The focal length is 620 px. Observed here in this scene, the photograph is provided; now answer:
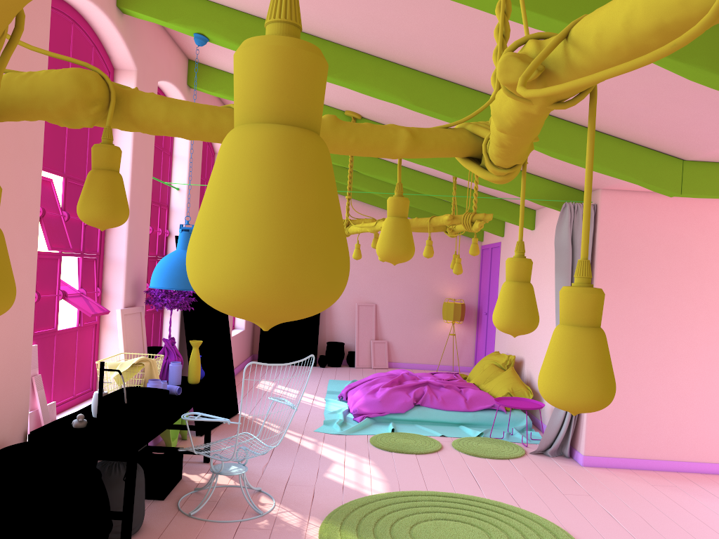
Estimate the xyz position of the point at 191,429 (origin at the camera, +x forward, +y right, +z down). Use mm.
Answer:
(5927, -1601, 1452)

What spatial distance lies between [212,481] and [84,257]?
2062 mm

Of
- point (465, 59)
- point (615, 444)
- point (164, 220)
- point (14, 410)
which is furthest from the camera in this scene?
point (164, 220)

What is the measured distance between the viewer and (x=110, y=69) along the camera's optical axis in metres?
5.26

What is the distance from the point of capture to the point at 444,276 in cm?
1258

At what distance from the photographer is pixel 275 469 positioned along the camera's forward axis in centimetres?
588

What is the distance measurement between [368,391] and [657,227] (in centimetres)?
415

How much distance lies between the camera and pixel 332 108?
22.5 feet

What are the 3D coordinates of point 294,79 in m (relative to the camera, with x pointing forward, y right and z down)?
(0.37, -0.04, -0.12)

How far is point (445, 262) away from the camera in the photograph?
495 inches

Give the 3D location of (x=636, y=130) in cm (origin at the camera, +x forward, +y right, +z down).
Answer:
(458, 204, -107)

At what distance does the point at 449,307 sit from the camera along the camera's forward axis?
39.7 feet

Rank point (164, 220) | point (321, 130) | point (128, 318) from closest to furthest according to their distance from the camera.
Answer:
point (321, 130), point (128, 318), point (164, 220)

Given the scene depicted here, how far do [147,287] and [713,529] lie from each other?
18.4 feet

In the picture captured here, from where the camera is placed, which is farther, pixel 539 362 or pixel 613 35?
pixel 539 362

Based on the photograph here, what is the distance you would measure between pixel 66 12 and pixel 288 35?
192 inches

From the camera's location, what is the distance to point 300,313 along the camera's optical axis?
0.37m

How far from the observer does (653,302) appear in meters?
6.56

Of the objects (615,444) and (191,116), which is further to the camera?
(615,444)

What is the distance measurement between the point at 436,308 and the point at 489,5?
9.94 meters

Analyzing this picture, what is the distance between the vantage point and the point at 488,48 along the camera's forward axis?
4014 mm

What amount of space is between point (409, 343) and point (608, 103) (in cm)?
873

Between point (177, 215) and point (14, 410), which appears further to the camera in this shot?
point (177, 215)
